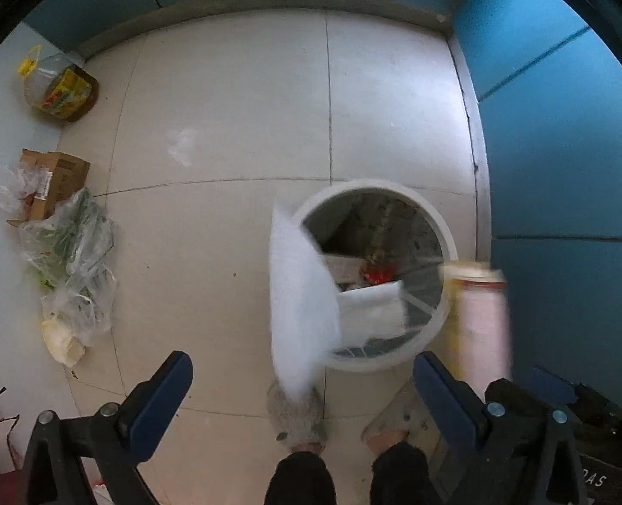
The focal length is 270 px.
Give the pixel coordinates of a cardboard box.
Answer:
[56, 176]

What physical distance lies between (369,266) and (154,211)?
50.2 centimetres

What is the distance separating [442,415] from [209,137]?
0.65 m

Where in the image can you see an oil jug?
[60,90]

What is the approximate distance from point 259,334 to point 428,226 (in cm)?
42.4

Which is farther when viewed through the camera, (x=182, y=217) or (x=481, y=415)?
(x=182, y=217)

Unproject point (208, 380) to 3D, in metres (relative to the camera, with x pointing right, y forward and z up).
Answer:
(-0.254, 0.567, -0.317)

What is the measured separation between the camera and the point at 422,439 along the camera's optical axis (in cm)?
58.2

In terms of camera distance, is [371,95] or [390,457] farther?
[371,95]

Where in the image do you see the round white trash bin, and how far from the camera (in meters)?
(438, 224), 0.319 meters

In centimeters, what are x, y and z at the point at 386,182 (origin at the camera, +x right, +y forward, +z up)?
(9.7, 32.3, 9.1)

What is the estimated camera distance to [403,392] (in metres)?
0.59

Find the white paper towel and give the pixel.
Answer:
(300, 301)

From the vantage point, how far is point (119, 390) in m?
0.55

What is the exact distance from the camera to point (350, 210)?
39.3 cm

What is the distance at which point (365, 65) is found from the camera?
561 millimetres

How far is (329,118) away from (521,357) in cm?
65.0

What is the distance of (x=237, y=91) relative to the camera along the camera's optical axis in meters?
0.55

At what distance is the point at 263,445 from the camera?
580 millimetres

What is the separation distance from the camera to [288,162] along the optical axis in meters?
0.56

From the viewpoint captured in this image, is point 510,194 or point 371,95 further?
point 371,95
